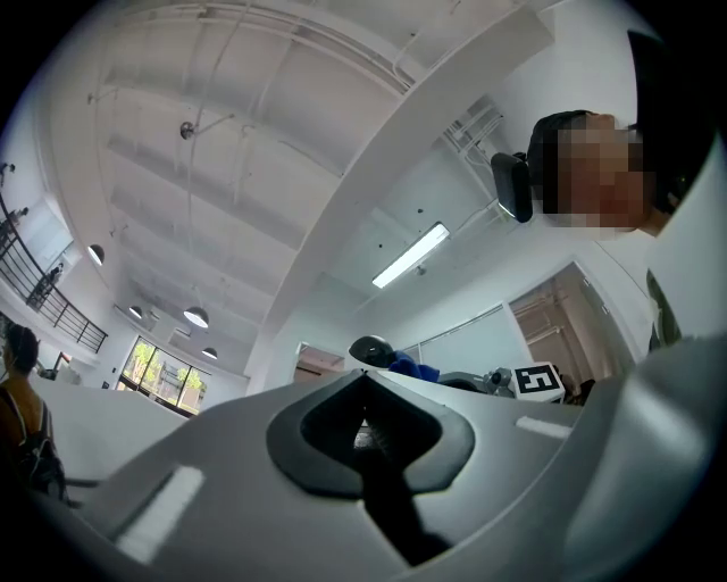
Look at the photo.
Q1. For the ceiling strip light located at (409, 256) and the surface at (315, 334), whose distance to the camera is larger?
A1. surface at (315, 334)

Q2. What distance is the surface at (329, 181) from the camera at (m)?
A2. 2.06

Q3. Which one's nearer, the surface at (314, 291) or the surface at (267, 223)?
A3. surface at (267, 223)

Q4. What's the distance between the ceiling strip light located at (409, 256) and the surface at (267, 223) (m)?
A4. 2.32

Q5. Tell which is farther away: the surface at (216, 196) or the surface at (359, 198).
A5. surface at (216, 196)

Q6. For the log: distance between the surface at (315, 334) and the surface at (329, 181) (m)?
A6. 2.43

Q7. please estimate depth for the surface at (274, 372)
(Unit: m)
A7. 2.20

